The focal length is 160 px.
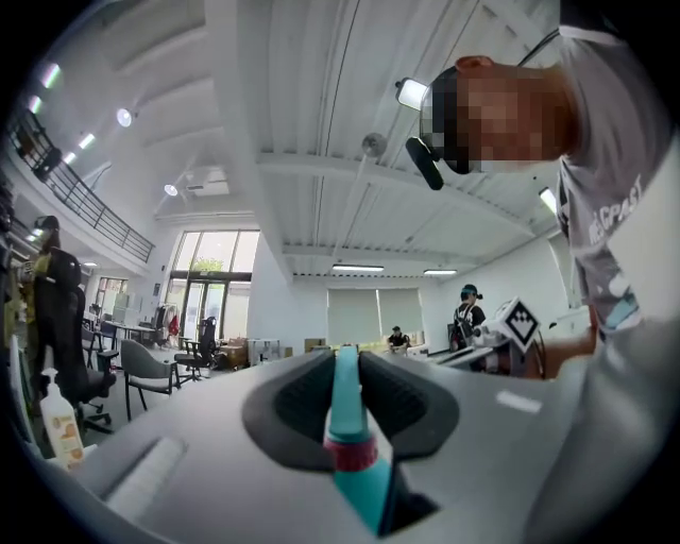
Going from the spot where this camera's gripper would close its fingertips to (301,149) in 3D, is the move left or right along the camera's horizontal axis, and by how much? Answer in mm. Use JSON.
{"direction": "left", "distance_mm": 432}

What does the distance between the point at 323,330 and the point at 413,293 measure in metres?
3.679

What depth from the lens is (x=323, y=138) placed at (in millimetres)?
1245

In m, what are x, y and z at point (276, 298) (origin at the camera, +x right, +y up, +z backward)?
(-2.065, -0.809, -4.640)

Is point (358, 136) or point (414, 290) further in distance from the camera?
point (414, 290)

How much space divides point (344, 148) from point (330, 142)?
0.489ft

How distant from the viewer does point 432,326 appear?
18.132 ft

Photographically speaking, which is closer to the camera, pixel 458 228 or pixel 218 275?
pixel 458 228

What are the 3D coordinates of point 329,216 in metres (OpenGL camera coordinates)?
(-0.220, 0.858, -2.378)

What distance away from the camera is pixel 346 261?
398.5 centimetres

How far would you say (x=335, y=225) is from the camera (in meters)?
2.615

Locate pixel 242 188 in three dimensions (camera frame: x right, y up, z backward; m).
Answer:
(-3.440, 2.827, -4.529)

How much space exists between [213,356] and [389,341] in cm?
490.8

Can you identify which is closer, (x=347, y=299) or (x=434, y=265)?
(x=434, y=265)

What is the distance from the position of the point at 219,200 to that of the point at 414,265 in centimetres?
707.0

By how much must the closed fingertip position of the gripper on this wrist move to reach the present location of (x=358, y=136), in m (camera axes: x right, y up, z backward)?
(0.128, 1.339, -1.136)

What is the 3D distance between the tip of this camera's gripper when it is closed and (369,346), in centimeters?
539.2

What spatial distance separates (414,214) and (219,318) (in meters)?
5.946

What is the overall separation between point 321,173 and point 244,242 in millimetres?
5133

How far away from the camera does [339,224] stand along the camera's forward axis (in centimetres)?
258.7

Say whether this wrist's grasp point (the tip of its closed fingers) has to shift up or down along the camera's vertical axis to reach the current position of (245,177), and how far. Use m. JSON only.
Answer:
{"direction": "up", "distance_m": 0.985}

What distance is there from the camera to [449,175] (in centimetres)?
160.3

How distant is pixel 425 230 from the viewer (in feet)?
9.241

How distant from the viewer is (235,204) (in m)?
4.724

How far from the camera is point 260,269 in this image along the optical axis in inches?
188.57

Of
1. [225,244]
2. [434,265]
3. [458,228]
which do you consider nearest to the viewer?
[458,228]

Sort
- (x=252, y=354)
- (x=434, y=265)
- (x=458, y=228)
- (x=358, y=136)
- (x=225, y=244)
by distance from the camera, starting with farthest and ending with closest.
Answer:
(x=225, y=244), (x=434, y=265), (x=252, y=354), (x=458, y=228), (x=358, y=136)
